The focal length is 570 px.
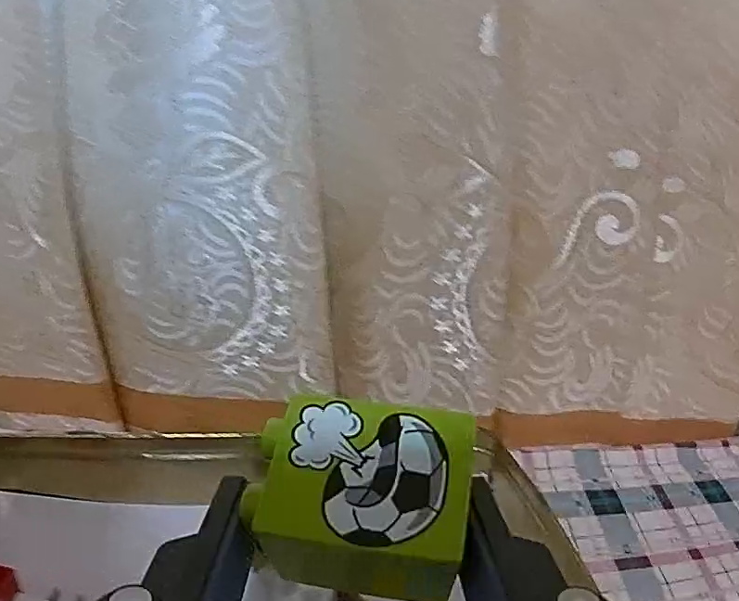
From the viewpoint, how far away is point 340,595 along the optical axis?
207 mm

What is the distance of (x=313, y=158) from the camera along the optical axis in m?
0.295

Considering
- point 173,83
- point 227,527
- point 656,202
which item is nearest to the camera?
point 227,527

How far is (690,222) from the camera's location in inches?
11.72

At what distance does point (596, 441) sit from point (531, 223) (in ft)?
0.525

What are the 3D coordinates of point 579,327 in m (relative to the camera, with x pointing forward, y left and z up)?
(0.324, -0.125, -0.015)

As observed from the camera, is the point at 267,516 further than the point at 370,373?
No

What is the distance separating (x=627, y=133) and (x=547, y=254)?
3.25 inches

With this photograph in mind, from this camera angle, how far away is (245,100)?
0.270m

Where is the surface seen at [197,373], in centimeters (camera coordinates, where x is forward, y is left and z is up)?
(33.6, 10.5, -4.4)

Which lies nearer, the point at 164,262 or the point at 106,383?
the point at 164,262

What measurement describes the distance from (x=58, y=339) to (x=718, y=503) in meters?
0.436

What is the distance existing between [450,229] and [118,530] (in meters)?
0.236

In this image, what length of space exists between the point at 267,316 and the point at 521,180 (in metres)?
0.159

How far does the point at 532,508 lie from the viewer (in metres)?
0.237

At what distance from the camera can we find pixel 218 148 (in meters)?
0.279

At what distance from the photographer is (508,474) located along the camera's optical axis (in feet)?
0.870

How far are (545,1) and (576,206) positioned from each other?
0.368 feet

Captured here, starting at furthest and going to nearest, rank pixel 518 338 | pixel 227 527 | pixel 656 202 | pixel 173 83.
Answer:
pixel 518 338 → pixel 656 202 → pixel 173 83 → pixel 227 527

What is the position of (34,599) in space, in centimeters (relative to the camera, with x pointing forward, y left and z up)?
(17.7, 13.5, -11.8)

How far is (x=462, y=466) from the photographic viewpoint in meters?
0.101

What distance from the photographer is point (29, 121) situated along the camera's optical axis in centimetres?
27.1

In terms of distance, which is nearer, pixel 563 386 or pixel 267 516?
pixel 267 516
